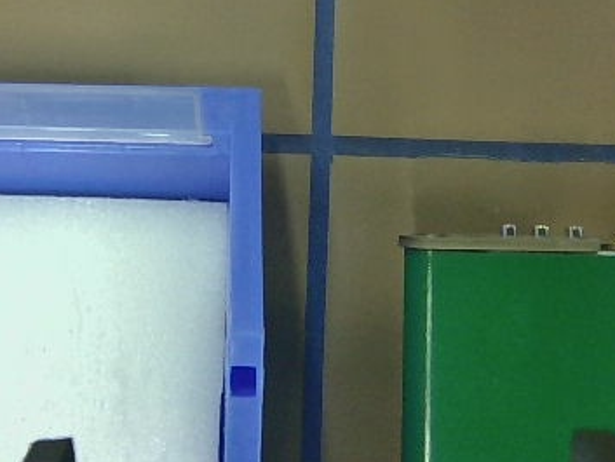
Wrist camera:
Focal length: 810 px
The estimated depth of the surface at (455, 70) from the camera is 41.2 cm.
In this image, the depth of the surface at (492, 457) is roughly 35.5 cm.
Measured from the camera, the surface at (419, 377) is 35.3 cm away.
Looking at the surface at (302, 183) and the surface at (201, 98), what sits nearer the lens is the surface at (201, 98).
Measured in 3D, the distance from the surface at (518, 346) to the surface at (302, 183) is 12.9 cm.
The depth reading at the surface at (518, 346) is 35.3 cm.
